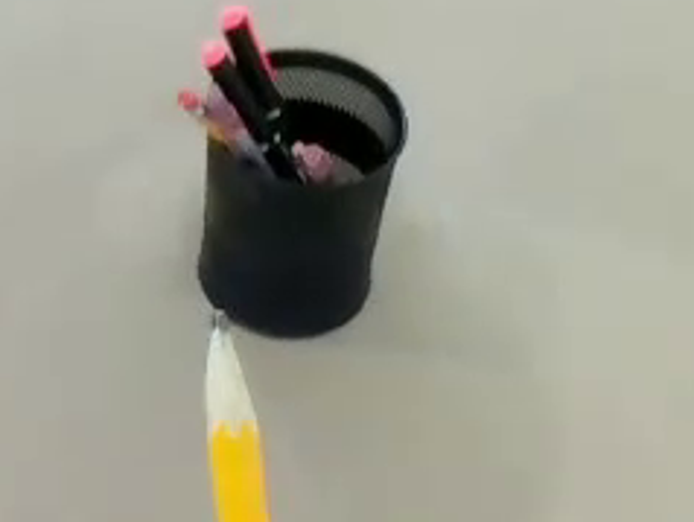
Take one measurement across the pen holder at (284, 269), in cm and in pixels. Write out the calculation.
Real size: about 12.5 cm
Opposite edges: (261, 330), (326, 54)
Size in the image = sqrt((326 - 261)^2 + (330 - 54)^2) = 284 px
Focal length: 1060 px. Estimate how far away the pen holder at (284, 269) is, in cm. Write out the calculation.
Distance from the camera = focal length * real size / size in the image = 1060 * 12.5 / 284 = 46.7 cm
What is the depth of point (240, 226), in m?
0.429
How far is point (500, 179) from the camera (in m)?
0.544
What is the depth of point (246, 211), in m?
0.420
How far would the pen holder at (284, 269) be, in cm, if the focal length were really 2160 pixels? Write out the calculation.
Distance from the camera = focal length * real size / size in the image = 2160 * 12.5 / 284 = 95.1 cm
